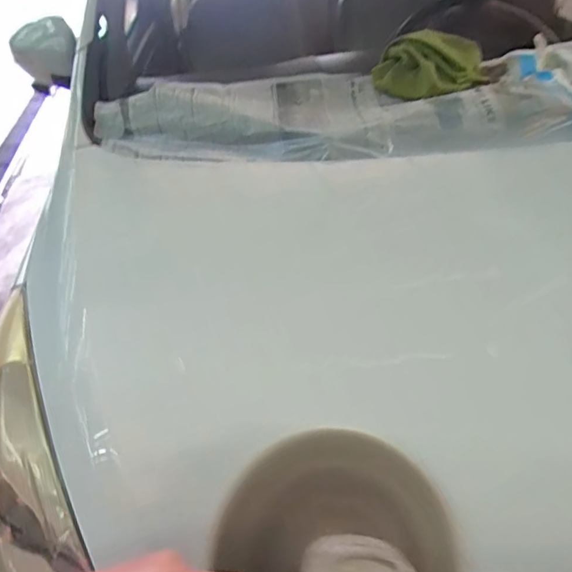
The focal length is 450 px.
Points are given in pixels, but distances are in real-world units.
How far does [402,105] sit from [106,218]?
58.2cm

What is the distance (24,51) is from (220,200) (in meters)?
0.99

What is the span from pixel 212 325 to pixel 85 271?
298mm

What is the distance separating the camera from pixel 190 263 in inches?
37.24

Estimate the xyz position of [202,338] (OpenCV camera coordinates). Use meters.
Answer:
(-0.198, 0.124, 1.072)

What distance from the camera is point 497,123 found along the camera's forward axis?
75.6cm

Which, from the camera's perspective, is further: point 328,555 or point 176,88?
point 176,88

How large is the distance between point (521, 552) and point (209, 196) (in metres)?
0.69

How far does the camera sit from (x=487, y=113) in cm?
75.3

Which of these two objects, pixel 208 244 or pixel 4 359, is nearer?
pixel 4 359

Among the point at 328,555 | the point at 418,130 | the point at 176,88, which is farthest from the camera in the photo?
the point at 176,88

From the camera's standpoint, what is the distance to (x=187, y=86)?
0.84 m

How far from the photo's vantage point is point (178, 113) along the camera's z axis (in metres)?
0.83

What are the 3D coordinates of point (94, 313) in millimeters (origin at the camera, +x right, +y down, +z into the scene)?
(-432, 63, 1022)

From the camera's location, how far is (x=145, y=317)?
102.9 centimetres

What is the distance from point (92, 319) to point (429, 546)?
85.0 centimetres

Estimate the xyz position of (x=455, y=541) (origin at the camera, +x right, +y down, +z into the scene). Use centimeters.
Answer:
(15.9, 23.9, 42.5)

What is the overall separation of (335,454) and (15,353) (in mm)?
461

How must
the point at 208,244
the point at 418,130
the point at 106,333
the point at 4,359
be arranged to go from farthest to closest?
the point at 106,333
the point at 208,244
the point at 418,130
the point at 4,359

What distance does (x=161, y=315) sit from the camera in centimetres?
104.2

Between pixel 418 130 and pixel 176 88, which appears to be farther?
pixel 176 88

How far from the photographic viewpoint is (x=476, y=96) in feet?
2.54

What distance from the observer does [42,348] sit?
103.4 centimetres
